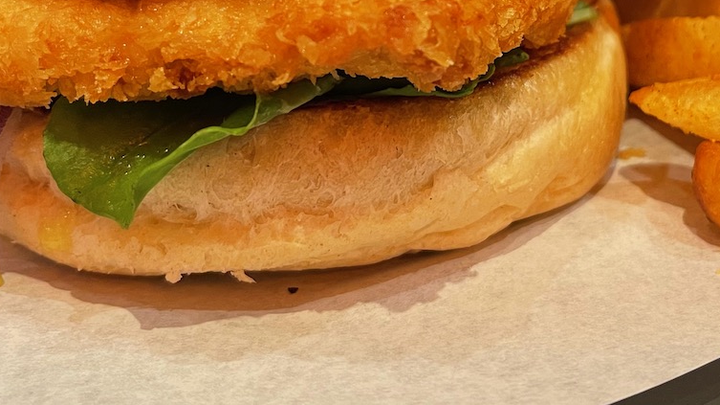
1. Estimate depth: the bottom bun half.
About 227 millimeters.
